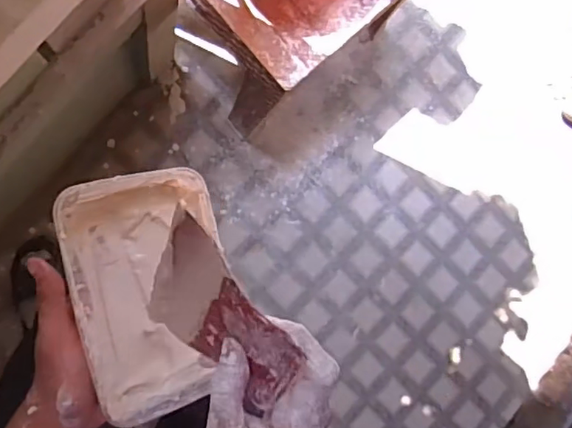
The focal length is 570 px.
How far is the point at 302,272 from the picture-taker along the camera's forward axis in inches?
56.55

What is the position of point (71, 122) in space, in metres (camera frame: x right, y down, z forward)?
(-0.474, -0.203, 1.239)

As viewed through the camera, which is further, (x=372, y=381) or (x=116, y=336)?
(x=372, y=381)

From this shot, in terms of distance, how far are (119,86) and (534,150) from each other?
1106 mm

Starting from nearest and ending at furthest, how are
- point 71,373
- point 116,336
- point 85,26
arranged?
point 71,373 < point 116,336 < point 85,26

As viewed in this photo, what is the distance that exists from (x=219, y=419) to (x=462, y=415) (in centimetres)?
135.9

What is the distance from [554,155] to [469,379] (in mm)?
650

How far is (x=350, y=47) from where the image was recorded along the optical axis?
4.660ft

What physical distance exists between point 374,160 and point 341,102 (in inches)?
6.83

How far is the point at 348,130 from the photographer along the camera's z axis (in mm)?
1437

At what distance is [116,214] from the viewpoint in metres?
0.43

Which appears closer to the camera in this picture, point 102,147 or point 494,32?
point 102,147

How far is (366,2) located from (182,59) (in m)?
0.53

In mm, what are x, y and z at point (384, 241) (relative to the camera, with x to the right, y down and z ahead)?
(254, 72, 1481)

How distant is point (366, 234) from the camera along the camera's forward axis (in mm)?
1462

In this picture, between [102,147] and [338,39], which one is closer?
[338,39]

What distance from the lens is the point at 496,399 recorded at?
154.4 cm

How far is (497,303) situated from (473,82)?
1.952 feet

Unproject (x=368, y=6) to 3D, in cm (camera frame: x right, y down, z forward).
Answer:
(14.2, -35.8, 97.0)

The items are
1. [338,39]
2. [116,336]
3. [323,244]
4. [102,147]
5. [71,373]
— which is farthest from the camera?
[323,244]

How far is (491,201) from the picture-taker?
4.981ft

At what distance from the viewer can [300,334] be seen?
0.31 meters

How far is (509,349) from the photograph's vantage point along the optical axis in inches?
61.05
